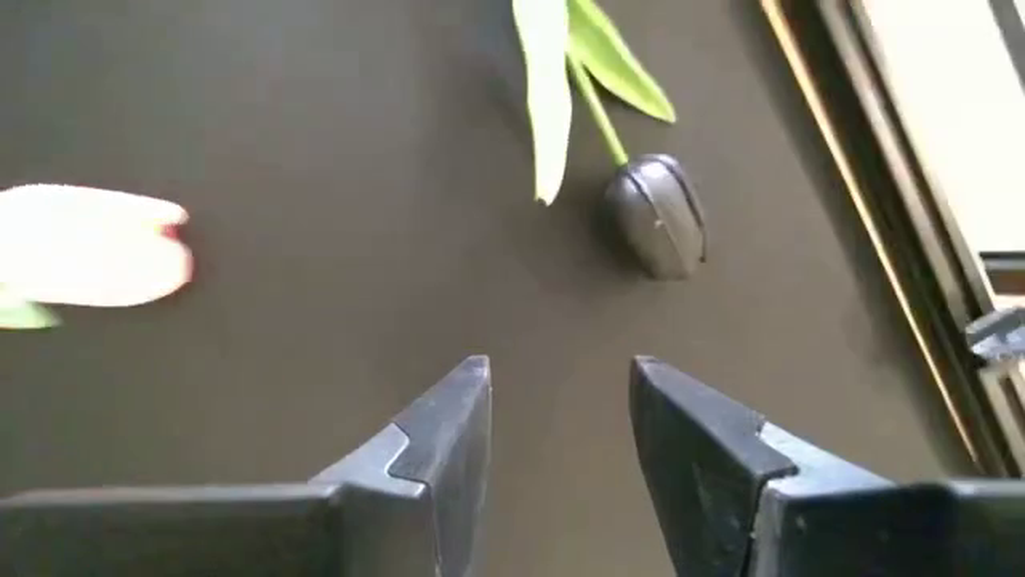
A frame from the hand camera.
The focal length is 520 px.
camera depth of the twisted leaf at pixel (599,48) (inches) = 7.6
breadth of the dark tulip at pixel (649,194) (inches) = 1.2
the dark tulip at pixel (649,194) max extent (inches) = 1.9
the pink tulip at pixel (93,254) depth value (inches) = 6.1
